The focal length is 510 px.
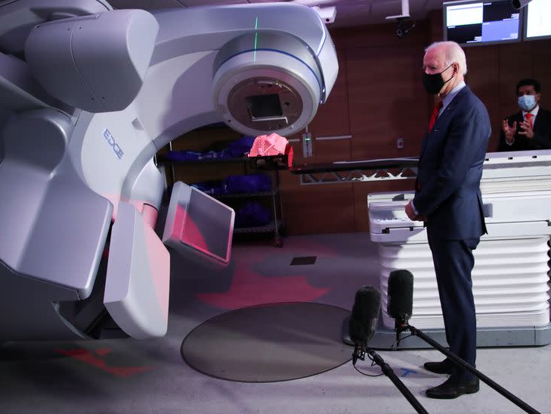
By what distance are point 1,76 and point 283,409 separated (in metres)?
1.71

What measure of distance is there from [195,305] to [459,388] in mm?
2110

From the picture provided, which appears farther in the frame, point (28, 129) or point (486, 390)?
point (486, 390)

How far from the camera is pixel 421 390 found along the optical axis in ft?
7.66

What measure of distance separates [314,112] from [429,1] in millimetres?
3670

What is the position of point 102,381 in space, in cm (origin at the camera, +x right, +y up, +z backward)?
(-91, -92, -270)

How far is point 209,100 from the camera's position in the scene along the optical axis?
1.99 m

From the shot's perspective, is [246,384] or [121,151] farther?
[246,384]

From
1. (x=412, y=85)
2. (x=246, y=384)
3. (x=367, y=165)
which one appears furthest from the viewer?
(x=412, y=85)

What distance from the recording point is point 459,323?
2217 mm

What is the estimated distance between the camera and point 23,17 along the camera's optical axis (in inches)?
58.6

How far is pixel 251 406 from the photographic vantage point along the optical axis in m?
2.32

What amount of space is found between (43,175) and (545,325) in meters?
2.45

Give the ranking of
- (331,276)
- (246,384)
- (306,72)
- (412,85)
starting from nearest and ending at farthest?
(306,72) < (246,384) < (331,276) < (412,85)

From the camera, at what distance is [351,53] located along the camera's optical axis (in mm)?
5598

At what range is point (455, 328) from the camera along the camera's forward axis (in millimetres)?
2231

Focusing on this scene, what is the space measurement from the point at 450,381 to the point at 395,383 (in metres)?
1.14

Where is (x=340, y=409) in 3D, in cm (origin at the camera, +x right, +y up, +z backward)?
(28, -88, -223)

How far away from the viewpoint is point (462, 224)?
215 centimetres

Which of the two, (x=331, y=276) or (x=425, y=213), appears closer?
(x=425, y=213)

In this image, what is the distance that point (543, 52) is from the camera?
16.5 ft

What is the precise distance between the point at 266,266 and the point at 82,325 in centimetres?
275

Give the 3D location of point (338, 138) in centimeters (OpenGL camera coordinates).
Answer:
(71, 76, -570)
